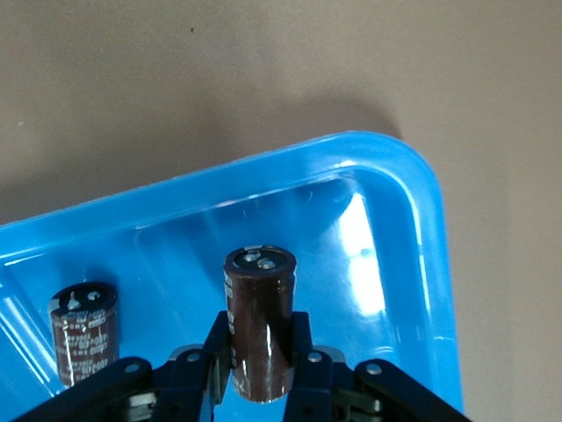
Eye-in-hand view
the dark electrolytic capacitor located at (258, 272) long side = 6.3 centimeters
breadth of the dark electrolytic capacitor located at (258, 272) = 2.4 centimeters
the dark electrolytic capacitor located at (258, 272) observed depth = 12.6 centimeters
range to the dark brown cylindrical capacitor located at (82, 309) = 16.1 centimeters
